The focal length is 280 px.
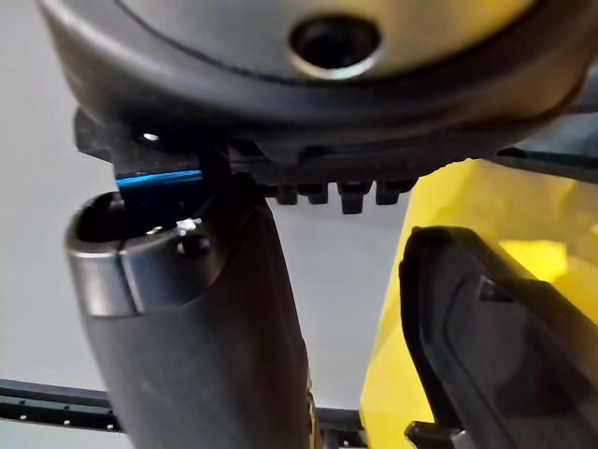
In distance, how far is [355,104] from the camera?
53mm

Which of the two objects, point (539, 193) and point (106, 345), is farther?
point (539, 193)

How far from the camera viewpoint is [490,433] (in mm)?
117

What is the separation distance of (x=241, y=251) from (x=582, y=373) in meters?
0.107

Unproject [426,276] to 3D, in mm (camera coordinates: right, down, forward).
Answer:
(64, 26, 150)

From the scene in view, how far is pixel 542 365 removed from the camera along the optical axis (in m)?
0.097

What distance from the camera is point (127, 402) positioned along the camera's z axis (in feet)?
0.212

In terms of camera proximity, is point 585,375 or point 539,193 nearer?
point 585,375

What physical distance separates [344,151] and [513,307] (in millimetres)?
88

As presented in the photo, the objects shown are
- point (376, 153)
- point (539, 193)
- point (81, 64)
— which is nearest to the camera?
point (81, 64)

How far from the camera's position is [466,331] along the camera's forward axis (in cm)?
12.4

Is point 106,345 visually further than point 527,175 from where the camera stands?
No

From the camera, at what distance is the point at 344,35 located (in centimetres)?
4.6

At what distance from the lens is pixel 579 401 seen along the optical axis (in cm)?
8.5

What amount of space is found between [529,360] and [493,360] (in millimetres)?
16

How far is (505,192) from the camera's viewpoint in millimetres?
137

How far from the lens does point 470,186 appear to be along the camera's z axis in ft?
0.539

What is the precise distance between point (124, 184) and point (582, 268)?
16.6 cm

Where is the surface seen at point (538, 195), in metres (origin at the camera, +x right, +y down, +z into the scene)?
(0.101, -0.014, 0.122)

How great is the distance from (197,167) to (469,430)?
15.7 centimetres

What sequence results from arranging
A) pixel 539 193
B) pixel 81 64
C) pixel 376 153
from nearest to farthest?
pixel 81 64, pixel 376 153, pixel 539 193

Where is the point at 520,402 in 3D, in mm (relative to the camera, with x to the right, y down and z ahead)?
(84, 68, 110)

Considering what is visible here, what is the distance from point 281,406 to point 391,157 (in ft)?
0.224
